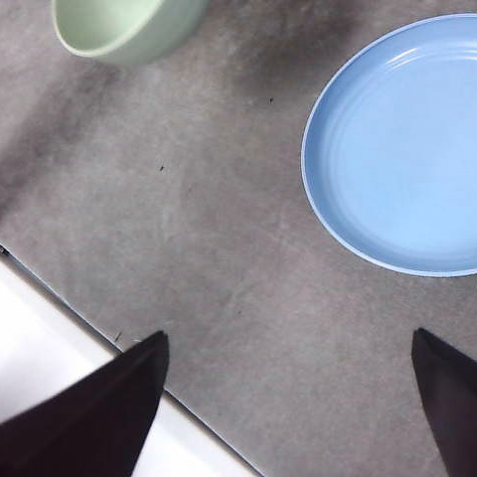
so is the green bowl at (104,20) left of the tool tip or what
Yes.
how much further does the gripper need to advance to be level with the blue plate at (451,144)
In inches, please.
Estimated 9.0 inches.
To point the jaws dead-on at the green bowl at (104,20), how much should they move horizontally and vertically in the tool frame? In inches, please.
Shift 5.4 inches to the left and 4.0 inches up.
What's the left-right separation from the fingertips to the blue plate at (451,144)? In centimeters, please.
Just about 11.8 centimeters to the right.
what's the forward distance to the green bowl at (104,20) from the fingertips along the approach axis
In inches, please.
Close to 10.5 inches.
